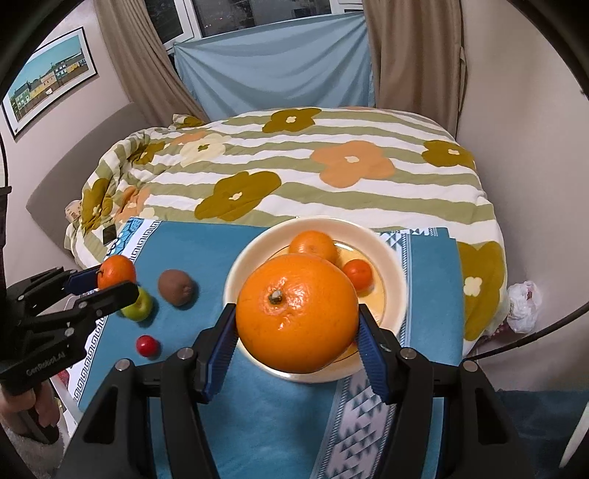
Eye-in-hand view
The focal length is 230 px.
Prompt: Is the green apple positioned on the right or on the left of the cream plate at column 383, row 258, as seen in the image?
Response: left

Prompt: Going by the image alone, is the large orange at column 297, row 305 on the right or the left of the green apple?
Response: right

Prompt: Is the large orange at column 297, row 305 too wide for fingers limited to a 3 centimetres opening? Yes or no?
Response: Yes

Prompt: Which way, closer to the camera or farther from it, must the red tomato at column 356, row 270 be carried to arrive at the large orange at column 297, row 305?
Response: closer

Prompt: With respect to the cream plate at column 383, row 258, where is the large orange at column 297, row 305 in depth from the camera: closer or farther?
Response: closer

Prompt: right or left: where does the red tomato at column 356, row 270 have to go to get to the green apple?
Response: left

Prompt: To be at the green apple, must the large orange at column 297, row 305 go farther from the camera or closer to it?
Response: farther

